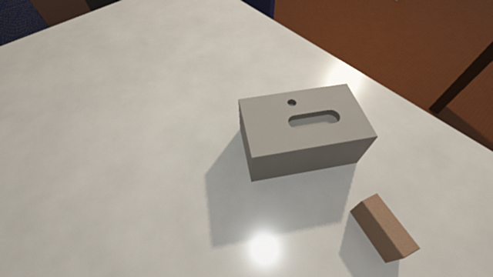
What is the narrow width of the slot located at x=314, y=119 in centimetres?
around 2.0 cm
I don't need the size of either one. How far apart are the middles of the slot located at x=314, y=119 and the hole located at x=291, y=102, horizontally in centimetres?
around 3.6 cm
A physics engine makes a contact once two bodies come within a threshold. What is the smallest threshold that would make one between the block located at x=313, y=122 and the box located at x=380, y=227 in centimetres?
around 5.5 cm
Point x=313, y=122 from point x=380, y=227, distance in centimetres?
around 13.4 cm
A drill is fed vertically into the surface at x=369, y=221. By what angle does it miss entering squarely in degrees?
around 90 deg
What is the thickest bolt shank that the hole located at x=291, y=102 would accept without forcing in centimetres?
around 1.1 cm
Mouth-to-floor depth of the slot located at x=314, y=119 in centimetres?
around 1.0 cm
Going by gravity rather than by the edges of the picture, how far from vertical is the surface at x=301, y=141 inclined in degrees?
around 90 deg
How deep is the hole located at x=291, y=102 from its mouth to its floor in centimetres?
around 0.9 cm
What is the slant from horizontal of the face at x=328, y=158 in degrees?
around 90 deg
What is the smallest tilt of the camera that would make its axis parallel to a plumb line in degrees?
around 33 deg
